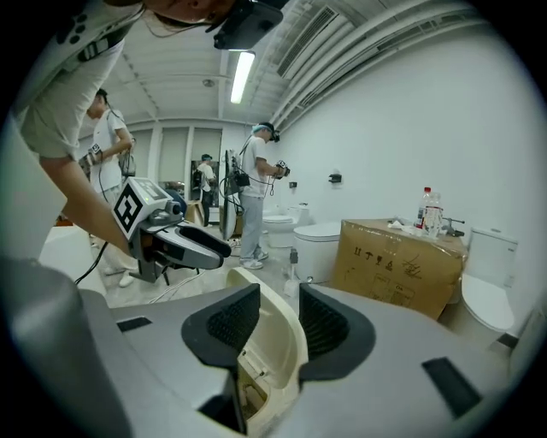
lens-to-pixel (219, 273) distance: 121 cm.
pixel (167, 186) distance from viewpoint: 280 cm.
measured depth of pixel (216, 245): 22 cm.
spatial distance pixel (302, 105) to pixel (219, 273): 310 cm.
